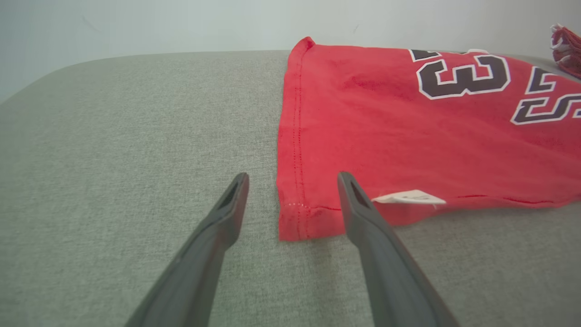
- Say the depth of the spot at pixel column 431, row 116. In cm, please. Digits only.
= 21.2
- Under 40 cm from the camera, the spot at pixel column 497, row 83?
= yes
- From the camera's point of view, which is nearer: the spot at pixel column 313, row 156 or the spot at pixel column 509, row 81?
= spot at pixel column 313, row 156
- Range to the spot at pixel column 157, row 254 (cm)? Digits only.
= 12.8
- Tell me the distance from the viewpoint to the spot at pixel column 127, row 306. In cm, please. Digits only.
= 11.1
